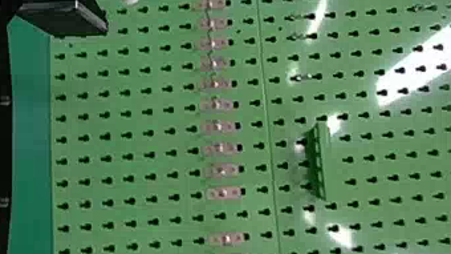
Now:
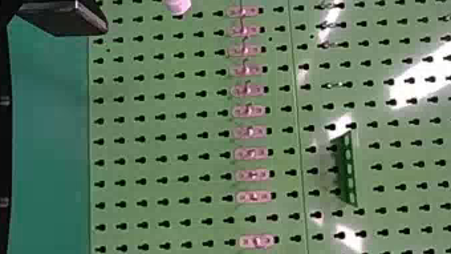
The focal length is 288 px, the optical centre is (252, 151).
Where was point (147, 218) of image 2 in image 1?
[113, 218]
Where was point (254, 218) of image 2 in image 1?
[223, 215]
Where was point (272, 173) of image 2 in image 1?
[242, 169]
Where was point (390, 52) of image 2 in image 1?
[359, 44]
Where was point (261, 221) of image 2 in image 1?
[231, 218]
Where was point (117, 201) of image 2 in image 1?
[81, 201]
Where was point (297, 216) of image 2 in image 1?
[268, 212]
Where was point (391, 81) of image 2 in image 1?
[361, 73]
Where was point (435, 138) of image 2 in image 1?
[406, 130]
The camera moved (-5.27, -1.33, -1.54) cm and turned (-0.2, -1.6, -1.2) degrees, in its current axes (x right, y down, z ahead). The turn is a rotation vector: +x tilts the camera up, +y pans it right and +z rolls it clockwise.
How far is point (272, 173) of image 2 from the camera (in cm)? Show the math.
Match in image 1: (242, 169)
Lens distortion: small
Without the rotation = (242, 169) rotated by (0.2, 1.6, 1.2) degrees = (250, 168)
Disparity in x = 250 - 272 = -22 px
Pixels from centre = 250 - 252 = -2 px
Depth = (focal length * move right - pixels from centre * move ahead) / disparity = (288 * (-5.27) - (-2) * (-1.54)) / (-22) = (-1517.76 - 3.08) / (-22) = -1520.84 / (-22) = 69.1 cm
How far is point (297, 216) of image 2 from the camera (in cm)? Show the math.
Match in image 1: (268, 212)
Lens distortion: small
Without the rotation = (268, 212) rotated by (0.2, 1.6, 1.2) degrees = (275, 211)
Disparity in x = 275 - 297 = -22 px
Pixels from centre = 275 - 252 = 23 px
Depth = (focal length * move right - pixels from centre * move ahead) / disparity = (288 * (-5.27) - 23 * (-1.54)) / (-22) = (-1517.76 - (-35.42)) / (-22) = -1482.34 / (-22) = 67.4 cm
